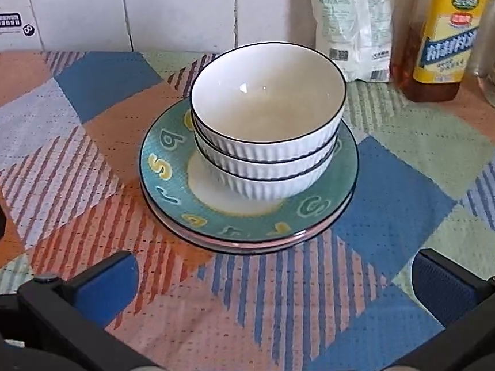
Which direction must the patchwork cloth at x=42, y=134 be moved, horizontally, to be centred in the photograph? Right
Direction in the image for moving the bowl at x=269, y=100 to the plate at x=182, y=188? Answer up or down. Down
To get to the bowl at x=269, y=100 in this view, which way must the patchwork cloth at x=42, y=134 slide, left or right? Right
Find the plate at x=182, y=188 in the image. Is the bowl at x=269, y=100 to the right or left of it? Right
